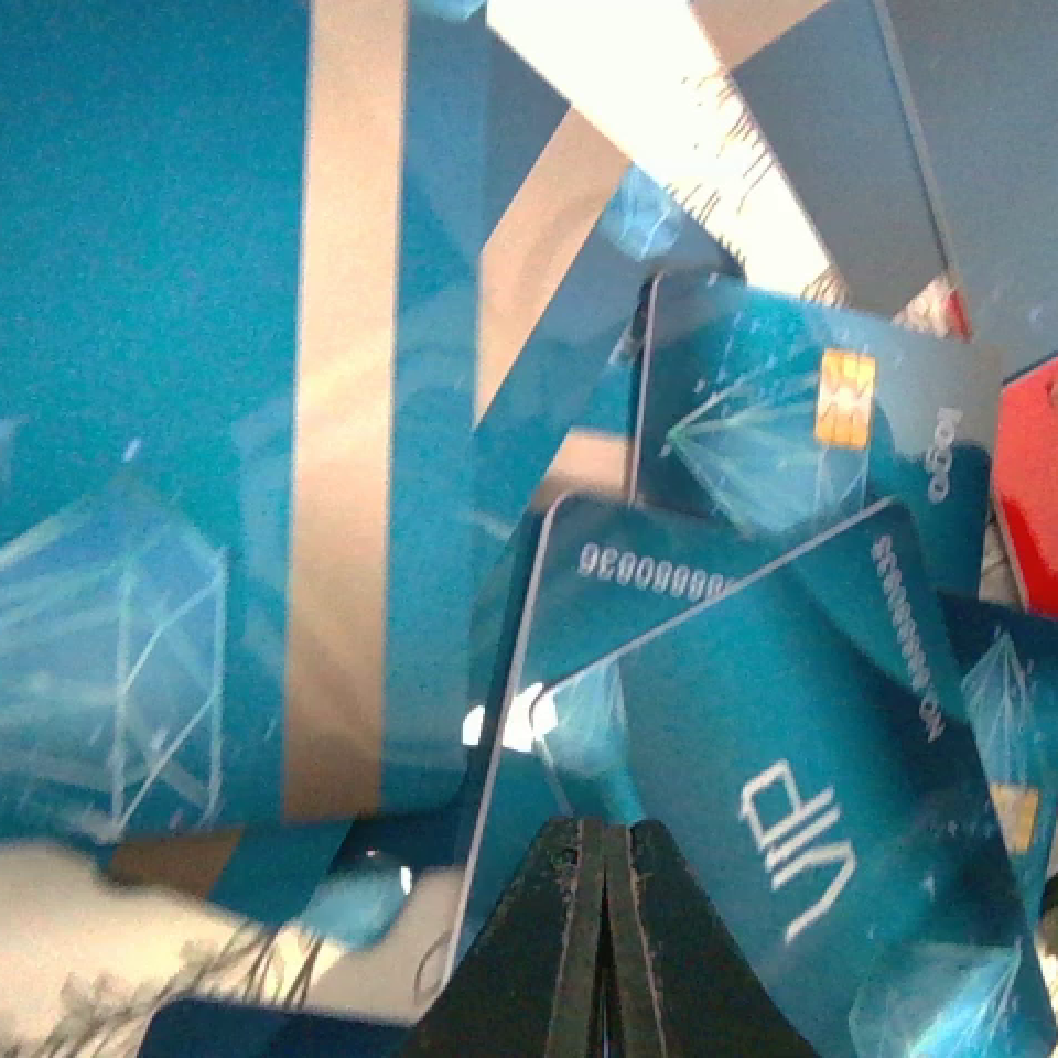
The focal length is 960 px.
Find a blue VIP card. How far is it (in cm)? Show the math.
Position in the image: (814, 408)
Endpoints: (787, 538), (848, 312)
Apparent size = √((848 − 787)² + (538 − 312)²) = 234 px
Actual size ≈ 2.9 cm
Distance = focal length × actual size ÷ apparent size = 960 × 2.9 ÷ 234 = 11.9 cm
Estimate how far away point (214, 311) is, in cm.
8.3
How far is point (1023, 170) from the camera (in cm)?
13.4
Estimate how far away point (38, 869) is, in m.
0.079
